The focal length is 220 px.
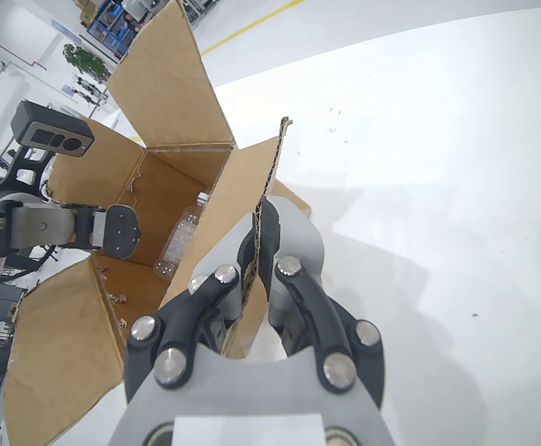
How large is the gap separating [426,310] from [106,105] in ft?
24.41

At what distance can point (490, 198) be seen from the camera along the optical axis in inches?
8.40

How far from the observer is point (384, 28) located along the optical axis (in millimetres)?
1213

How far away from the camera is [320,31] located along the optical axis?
155.8 centimetres

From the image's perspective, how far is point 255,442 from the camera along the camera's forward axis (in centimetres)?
4.7

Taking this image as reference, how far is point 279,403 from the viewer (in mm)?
53

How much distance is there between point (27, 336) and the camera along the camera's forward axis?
24.0cm

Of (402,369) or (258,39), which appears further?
(258,39)

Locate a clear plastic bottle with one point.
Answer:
[179,237]

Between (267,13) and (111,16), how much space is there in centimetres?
404.0

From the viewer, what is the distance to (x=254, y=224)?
113 mm

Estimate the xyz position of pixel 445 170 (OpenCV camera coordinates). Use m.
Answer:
(0.192, -0.057, 0.246)

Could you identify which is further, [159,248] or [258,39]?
[258,39]

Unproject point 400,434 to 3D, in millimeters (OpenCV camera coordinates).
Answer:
(116, 188, 193)

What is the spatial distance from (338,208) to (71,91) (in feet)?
25.39

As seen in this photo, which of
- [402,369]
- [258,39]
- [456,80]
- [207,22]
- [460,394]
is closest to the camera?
[460,394]

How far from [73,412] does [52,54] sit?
7673 mm

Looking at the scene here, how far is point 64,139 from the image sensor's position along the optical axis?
213 millimetres
